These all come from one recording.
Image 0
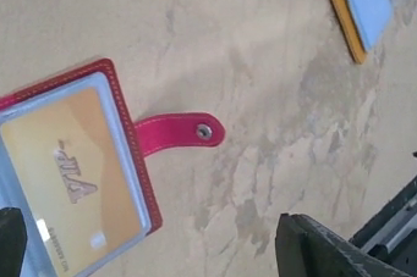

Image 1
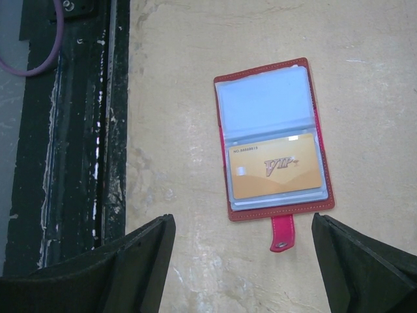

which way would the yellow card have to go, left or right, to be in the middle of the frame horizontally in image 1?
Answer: left
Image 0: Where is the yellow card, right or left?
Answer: left
